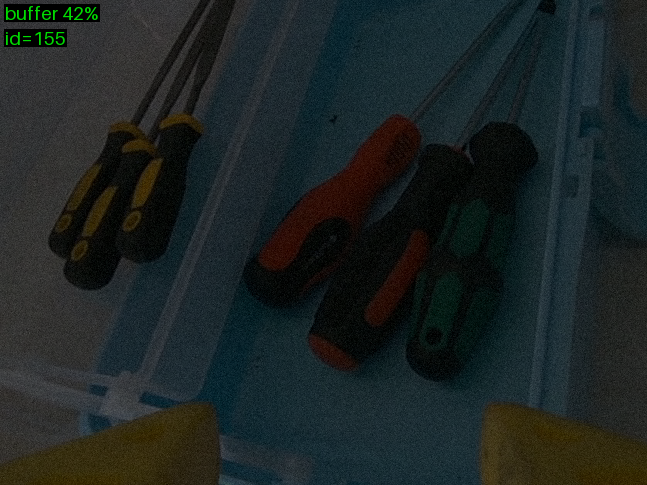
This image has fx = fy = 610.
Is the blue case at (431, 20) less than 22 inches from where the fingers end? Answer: Yes
